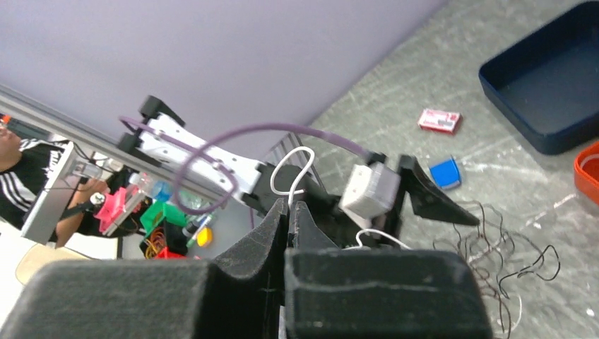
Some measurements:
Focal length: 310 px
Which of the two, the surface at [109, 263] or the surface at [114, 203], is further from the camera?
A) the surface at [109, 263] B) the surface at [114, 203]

B

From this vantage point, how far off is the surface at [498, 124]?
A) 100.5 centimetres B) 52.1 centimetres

B

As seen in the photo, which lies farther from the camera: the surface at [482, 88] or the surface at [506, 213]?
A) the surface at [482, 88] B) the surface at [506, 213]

A

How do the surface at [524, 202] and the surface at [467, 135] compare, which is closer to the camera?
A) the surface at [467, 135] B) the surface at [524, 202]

B

